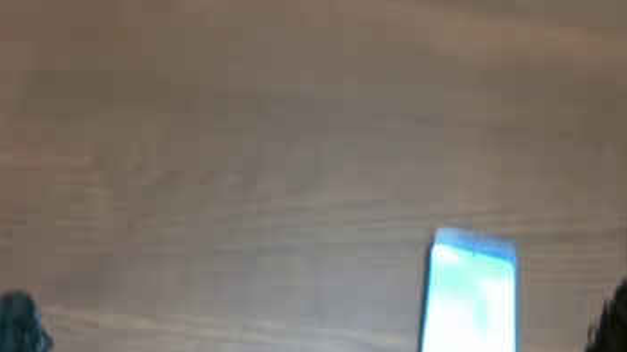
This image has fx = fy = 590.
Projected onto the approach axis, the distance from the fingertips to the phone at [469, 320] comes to 26.9cm.
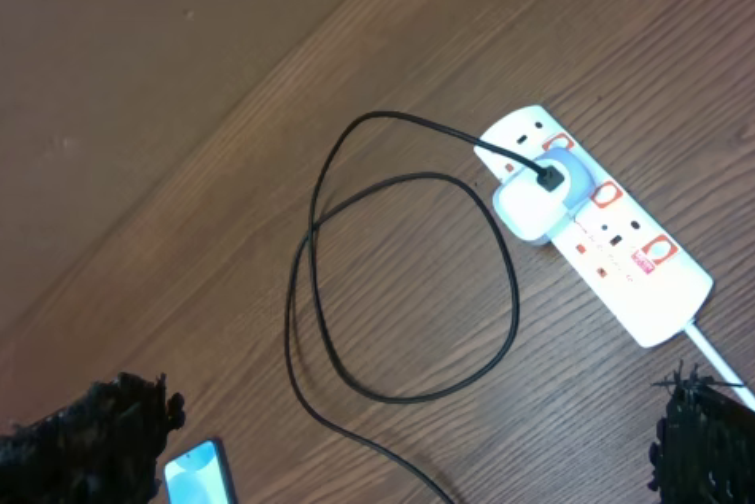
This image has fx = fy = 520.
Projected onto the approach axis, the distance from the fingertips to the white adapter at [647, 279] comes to 23.4cm.
